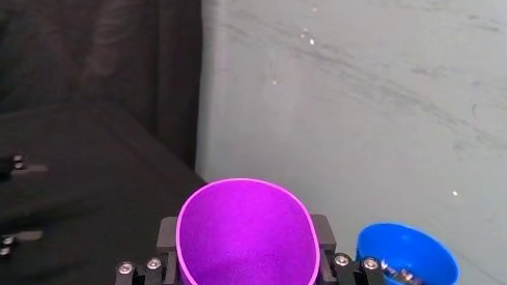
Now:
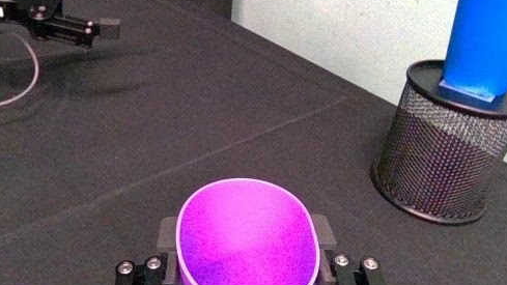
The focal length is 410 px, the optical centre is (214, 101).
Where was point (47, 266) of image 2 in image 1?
out of view
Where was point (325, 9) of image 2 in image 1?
[283, 133]
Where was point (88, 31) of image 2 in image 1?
[6, 251]
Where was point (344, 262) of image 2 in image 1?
on the gripper
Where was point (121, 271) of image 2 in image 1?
on the gripper
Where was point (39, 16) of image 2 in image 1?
out of view
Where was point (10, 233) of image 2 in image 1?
out of view
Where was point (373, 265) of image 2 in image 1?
on the gripper
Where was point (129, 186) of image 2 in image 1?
out of view
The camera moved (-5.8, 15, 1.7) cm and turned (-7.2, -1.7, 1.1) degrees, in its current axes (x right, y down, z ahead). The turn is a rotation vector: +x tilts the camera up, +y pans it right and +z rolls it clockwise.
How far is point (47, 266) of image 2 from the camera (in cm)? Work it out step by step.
Match in image 1: out of view, so can't triangulate
Estimated depth ≈ 25.5 cm
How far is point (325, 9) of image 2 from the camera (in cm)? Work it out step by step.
Match in image 1: (283, 133)
Lens distortion: small
Corrected for the turn = (283, 133) rotated by (7.2, 1.7, -1.1) degrees = (296, 80)
Shift in y = 80 - 9 = 71 px
Pixels from centre = 80 - 101 = -21 px
Depth = (focal length * move down - pixels from centre * move ahead) / shift = (410 * 15 - (-21) * 1.7) / 71 = (6150 - (-35.7)) / 71 = 6185.7 / 71 = 87.1 cm
